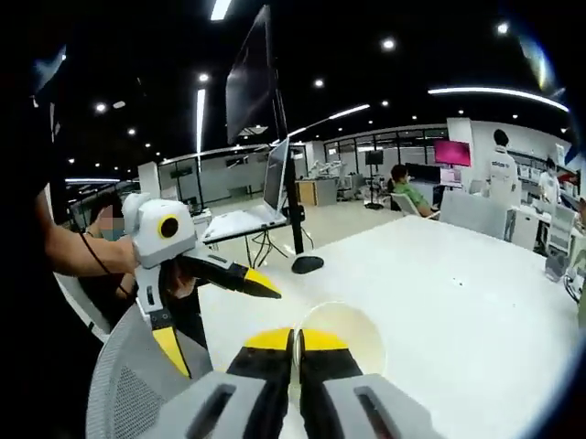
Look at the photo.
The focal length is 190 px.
Please identify which of the spot at pixel [329, 149] and the spot at pixel [264, 385] is nearest the camera. the spot at pixel [264, 385]
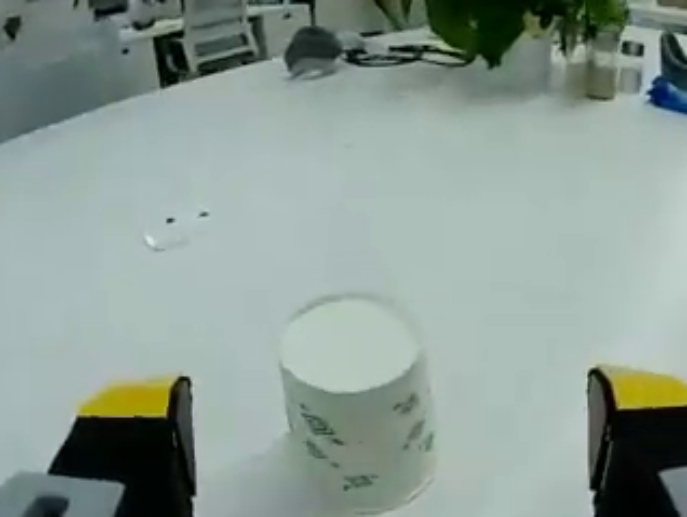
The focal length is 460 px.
Please identify which of the spot at pixel [513, 16] and the spot at pixel [165, 63] is nearest the camera. the spot at pixel [513, 16]
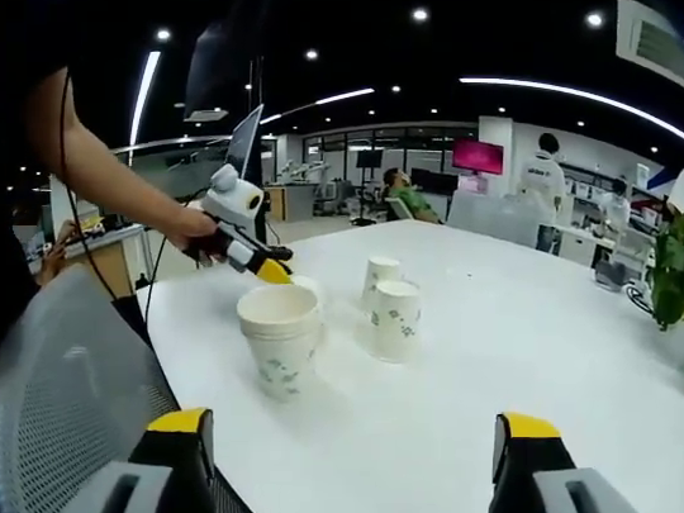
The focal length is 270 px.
Please identify which of the spot at pixel [241, 447] and the spot at pixel [393, 376] is nearest the camera. the spot at pixel [241, 447]
